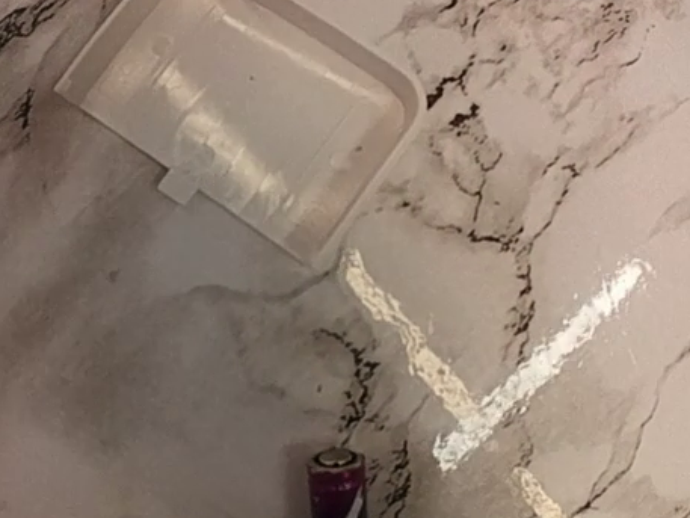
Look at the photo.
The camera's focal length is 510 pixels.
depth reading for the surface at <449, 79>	0.091 m.
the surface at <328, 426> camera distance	0.090 m.
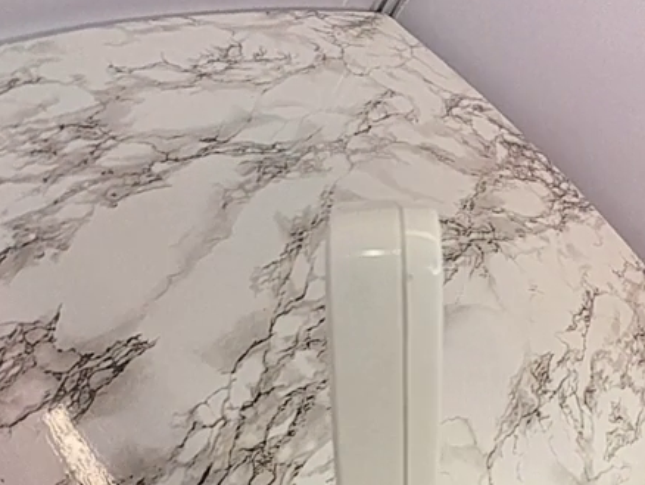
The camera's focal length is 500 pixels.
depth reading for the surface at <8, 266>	0.252 m.
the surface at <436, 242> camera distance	0.062 m.
